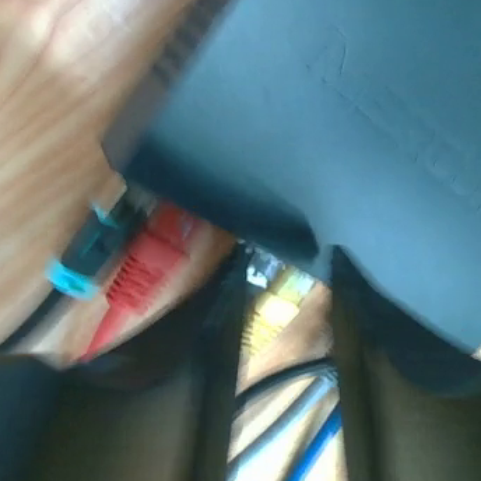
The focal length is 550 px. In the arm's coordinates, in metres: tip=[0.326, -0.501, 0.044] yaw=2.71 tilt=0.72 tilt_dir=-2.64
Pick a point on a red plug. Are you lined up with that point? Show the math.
Red plug: at (136, 264)
Where the gripper would land, going straight down: (287, 253)
Gap right in the image ≈ -0.037 m
Gap up in the image ≈ -0.004 m
Image right, in the arm's axes = (cos(yaw), sin(yaw)) = (cos(2.71), sin(2.71)) = (-0.908, 0.418)
Image up, in the arm's axes = (-sin(yaw), cos(yaw)) = (-0.418, -0.908)
Move = gap right × image right + gap up × image up = -0.037 × (-0.908, 0.418) + (-0.004) × (-0.418, -0.908) = (0.035, -0.012) m
Goal = tip + move = (0.326, -0.501) + (0.035, -0.012) = (0.361, -0.513) m
Distance to move = √(0.035² + (-0.012)²) = 0.037 m
Lined up (within 0.02 m)? 0.037 ≥ 0.02, so no
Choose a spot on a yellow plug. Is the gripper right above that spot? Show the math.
Yellow plug: at (274, 301)
Where the gripper would land, going straight down: (287, 253)
Gap right in the image ≈ 0.002 m
Gap up in the image ≈ -0.022 m
Image right, in the arm's axes = (cos(yaw), sin(yaw)) = (cos(2.71), sin(2.71)) = (-0.908, 0.418)
Image up, in the arm's axes = (-sin(yaw), cos(yaw)) = (-0.418, -0.908)
Move = gap right × image right + gap up × image up = 0.002 × (-0.908, 0.418) + (-0.022) × (-0.418, -0.908) = (0.007, 0.021) m
Goal = tip + move = (0.326, -0.501) + (0.007, 0.021) = (0.333, -0.480) m
Distance to move = √(0.007² + 0.021²) = 0.022 m
Lined up (within 0.02 m)? 0.022 ≥ 0.02, so no
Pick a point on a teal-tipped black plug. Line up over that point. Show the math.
Teal-tipped black plug: at (84, 257)
Where the gripper would land, going straight down: (287, 253)
Gap right in the image ≈ -0.050 m
Gap up in the image ≈ 0.001 m
Image right, in the arm's axes = (cos(yaw), sin(yaw)) = (cos(2.71), sin(2.71)) = (-0.908, 0.418)
Image up, in the arm's axes = (-sin(yaw), cos(yaw)) = (-0.418, -0.908)
Move = gap right × image right + gap up × image up = -0.050 × (-0.908, 0.418) + 0.001 × (-0.418, -0.908) = (0.045, -0.022) m
Goal = tip + move = (0.326, -0.501) + (0.045, -0.022) = (0.371, -0.523) m
Distance to move = √(0.045² + (-0.022)²) = 0.050 m
Lined up already (within 0.02 m)? 0.050 ≥ 0.02, so no
